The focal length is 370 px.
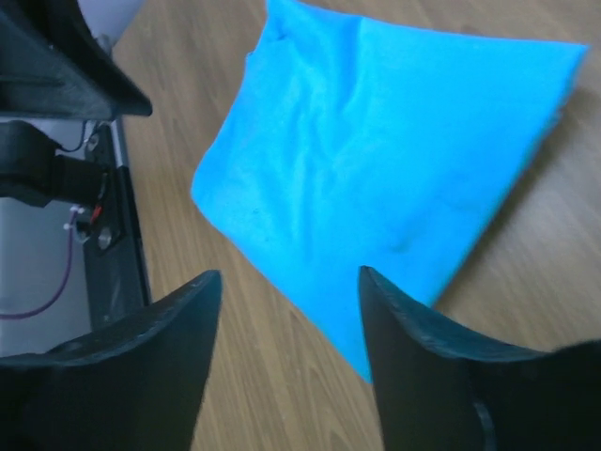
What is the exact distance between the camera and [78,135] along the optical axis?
2.048ft

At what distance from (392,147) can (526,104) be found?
7.7cm

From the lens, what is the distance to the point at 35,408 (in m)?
0.050

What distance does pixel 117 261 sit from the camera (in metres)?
0.476

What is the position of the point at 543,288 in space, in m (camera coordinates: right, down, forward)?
(0.128, 0.032, 0.195)

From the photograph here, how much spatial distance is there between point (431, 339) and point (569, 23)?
22.4 centimetres

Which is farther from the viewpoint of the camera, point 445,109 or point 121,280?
point 121,280

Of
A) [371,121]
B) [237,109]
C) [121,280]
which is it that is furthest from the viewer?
[121,280]

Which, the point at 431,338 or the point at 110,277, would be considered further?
the point at 110,277

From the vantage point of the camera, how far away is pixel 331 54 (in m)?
0.275

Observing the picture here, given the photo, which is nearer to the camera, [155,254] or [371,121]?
[371,121]

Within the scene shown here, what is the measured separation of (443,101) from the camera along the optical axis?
22.4 centimetres

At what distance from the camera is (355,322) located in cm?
22.7

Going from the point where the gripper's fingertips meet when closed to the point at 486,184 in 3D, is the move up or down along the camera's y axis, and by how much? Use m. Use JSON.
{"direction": "up", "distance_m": 0.043}

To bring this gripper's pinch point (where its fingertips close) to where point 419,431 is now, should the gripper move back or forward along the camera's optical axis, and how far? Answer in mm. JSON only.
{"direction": "back", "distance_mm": 76}

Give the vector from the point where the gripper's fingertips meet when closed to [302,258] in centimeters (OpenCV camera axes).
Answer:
(0.6, 0.2, 10.9)

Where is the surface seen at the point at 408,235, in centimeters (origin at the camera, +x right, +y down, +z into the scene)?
(6.3, 0.4, 22.3)

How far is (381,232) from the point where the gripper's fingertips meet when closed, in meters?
0.101

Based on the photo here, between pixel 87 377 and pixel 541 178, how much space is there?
226 mm

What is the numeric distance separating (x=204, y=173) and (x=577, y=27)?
0.279 meters

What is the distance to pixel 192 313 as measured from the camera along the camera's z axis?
10.7 cm

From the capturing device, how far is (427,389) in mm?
67

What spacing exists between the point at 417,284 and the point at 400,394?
0.136 metres

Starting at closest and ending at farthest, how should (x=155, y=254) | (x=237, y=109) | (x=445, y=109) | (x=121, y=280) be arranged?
1. (x=445, y=109)
2. (x=237, y=109)
3. (x=155, y=254)
4. (x=121, y=280)

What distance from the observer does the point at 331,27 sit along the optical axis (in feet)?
0.900

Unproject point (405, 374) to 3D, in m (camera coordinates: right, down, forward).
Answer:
(0.023, 0.032, 0.082)

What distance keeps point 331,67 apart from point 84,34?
18.1 centimetres
